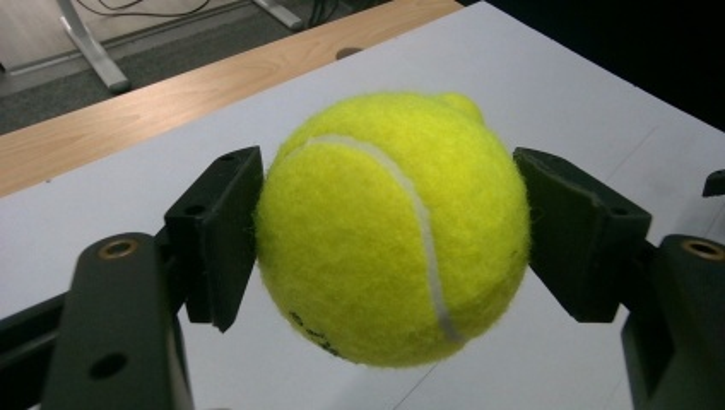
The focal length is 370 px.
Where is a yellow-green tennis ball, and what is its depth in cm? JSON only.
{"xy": [394, 209], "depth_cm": 7.5}
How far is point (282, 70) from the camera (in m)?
0.452
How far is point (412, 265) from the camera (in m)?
0.076
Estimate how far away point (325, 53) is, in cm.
48.3
